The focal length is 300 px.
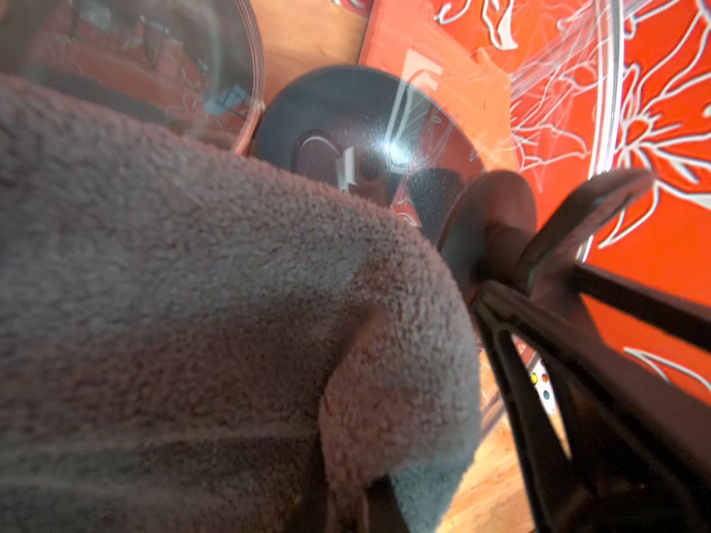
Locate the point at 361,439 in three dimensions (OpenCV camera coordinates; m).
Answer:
(0.001, 0.037, 0.070)

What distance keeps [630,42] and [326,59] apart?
0.51 meters

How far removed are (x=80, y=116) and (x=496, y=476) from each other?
1.676 ft

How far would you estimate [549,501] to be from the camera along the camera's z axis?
0.10 meters

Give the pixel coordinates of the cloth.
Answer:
[146,300]

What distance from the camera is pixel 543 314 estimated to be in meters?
0.10

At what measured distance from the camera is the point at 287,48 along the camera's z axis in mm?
374

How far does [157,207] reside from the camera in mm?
60

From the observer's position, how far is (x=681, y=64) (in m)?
0.45

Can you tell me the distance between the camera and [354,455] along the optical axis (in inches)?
2.72

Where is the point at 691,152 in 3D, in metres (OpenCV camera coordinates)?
(0.485, -0.156, 0.442)

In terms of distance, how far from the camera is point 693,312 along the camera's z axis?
0.10 m

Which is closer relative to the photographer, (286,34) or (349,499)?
(349,499)

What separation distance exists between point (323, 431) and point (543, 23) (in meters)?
0.72

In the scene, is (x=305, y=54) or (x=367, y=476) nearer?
(x=367, y=476)

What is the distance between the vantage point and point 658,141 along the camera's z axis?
0.47 meters

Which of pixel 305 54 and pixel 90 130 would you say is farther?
pixel 305 54
